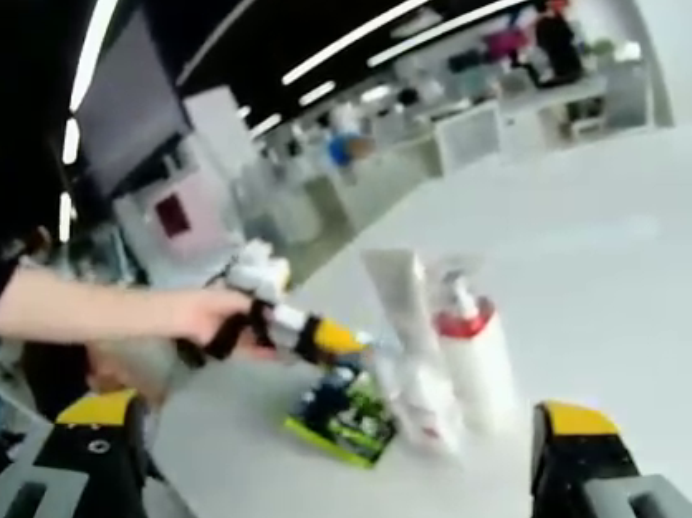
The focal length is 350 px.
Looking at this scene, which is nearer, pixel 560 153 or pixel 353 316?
pixel 353 316

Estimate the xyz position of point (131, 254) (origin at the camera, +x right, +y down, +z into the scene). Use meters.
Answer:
(-0.961, -0.013, 1.369)

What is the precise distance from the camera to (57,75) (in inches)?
74.76

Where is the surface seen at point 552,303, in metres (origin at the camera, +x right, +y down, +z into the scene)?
(0.255, 0.058, 0.379)

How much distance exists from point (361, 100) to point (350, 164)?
1.924 meters

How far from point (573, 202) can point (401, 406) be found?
55.3cm

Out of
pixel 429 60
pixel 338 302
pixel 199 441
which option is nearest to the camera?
pixel 199 441

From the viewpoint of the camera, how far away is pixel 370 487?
0.272 metres

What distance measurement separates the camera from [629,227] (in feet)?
1.343

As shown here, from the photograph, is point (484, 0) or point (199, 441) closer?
point (199, 441)

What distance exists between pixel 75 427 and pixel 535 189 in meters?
0.849

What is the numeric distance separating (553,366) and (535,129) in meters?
2.232

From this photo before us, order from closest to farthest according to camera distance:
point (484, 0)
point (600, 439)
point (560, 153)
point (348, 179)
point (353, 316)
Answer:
point (600, 439), point (353, 316), point (560, 153), point (348, 179), point (484, 0)

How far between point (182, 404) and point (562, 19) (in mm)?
4985

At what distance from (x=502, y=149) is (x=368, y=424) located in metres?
1.921

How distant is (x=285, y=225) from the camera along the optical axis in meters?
3.858

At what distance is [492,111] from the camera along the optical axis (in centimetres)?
168.2

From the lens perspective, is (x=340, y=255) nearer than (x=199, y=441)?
No

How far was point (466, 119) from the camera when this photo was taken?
1.668 metres

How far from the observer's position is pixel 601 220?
46.9cm

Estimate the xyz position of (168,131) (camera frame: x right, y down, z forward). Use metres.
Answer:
(-0.362, -0.258, 0.616)

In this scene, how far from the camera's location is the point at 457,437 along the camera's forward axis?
0.257m

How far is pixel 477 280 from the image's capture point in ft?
1.678
